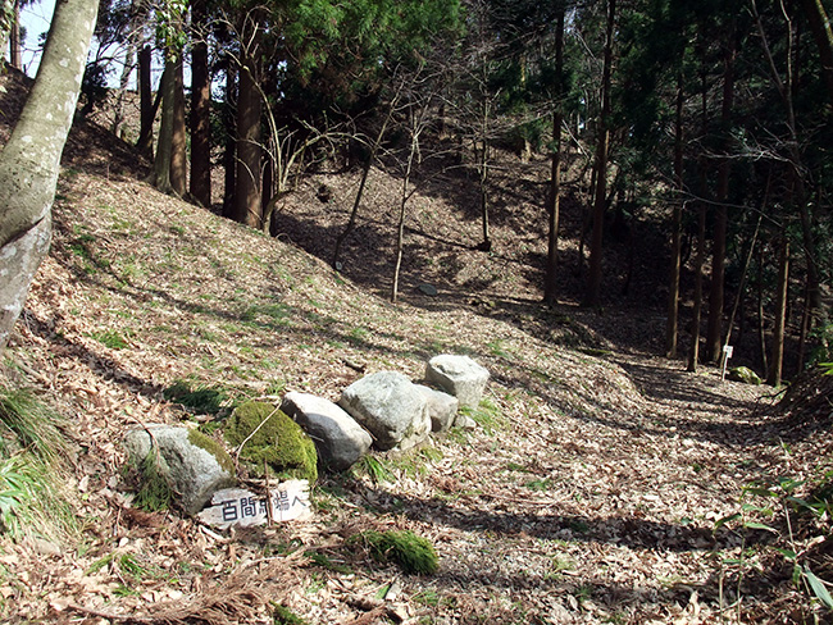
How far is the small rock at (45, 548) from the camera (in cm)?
300.6
